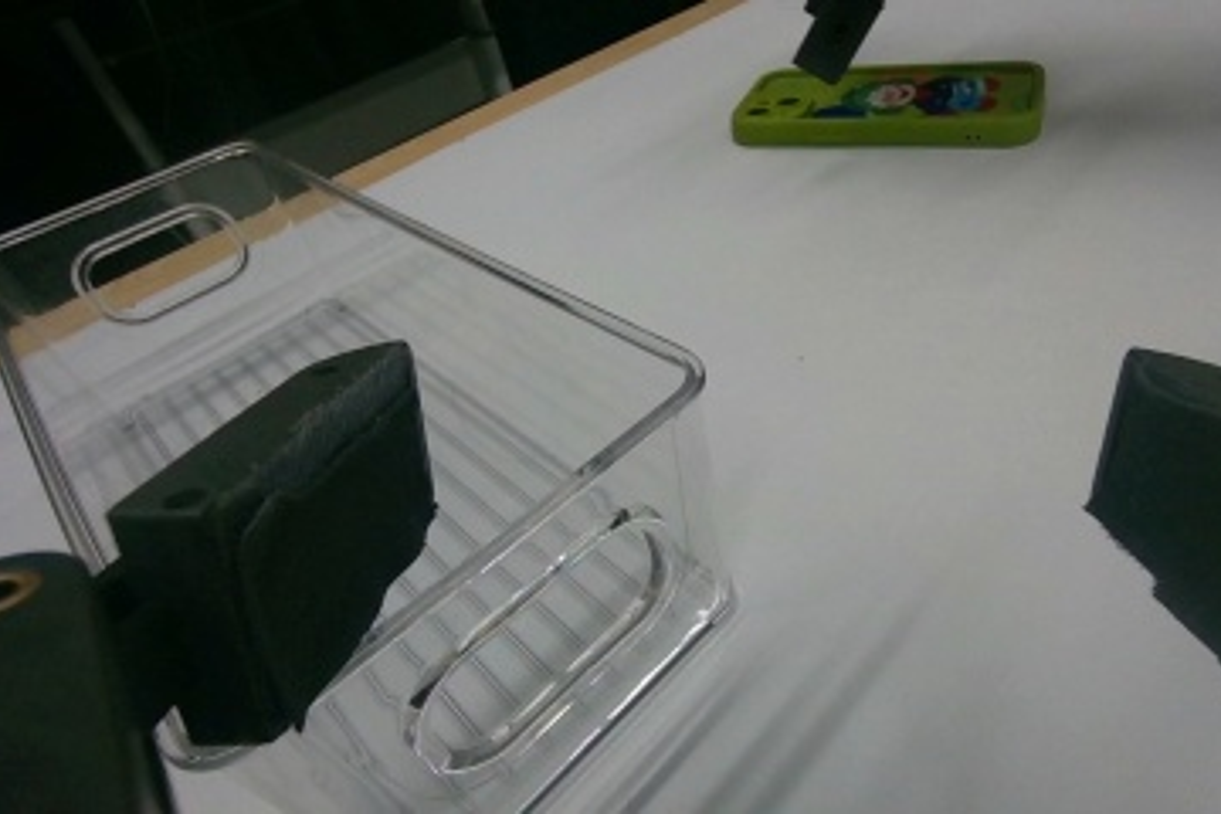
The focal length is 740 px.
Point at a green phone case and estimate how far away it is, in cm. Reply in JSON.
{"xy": [971, 103], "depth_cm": 35.5}
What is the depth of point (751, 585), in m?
0.188
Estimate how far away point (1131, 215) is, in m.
0.285
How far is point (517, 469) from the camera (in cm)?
23.0
